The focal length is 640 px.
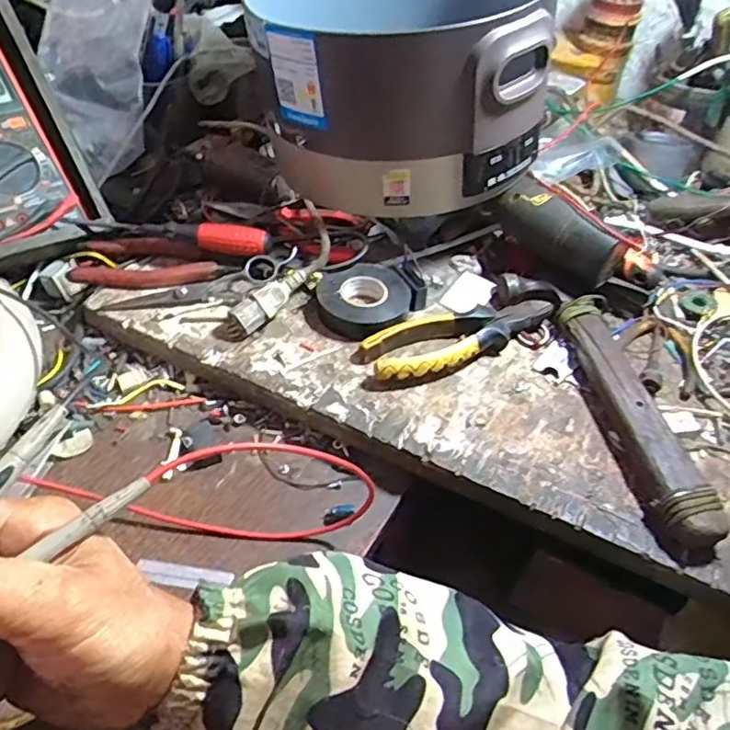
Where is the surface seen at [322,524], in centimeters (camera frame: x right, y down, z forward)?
(-2.8, 10.3, 41.1)

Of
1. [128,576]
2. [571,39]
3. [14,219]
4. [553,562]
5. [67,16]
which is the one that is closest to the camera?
[128,576]

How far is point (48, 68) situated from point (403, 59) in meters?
0.343

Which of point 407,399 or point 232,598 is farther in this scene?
point 407,399

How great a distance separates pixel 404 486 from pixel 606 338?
7.61 inches

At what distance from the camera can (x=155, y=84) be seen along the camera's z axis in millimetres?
612

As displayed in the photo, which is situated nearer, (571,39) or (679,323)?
(679,323)

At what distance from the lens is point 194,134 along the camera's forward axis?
0.666 m

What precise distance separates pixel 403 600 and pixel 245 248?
0.304 meters

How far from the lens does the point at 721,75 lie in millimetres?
693

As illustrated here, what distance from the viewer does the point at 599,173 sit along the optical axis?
0.658 metres

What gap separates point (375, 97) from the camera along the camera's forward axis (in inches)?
20.70

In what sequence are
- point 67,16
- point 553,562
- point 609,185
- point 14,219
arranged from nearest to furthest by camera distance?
point 553,562
point 14,219
point 67,16
point 609,185

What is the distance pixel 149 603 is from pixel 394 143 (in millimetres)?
409

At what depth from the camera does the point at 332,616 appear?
0.936 feet

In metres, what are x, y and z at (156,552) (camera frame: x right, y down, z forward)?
(-0.128, 0.115, 0.391)

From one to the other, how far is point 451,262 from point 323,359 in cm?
17.0

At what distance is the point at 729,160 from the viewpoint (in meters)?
0.675

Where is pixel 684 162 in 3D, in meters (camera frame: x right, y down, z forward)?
(0.348, -0.221, 0.693)

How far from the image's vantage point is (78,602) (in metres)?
0.238

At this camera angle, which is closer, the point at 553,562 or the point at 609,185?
the point at 553,562

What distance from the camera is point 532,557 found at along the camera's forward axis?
1.401 feet

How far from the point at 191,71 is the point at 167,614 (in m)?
0.566
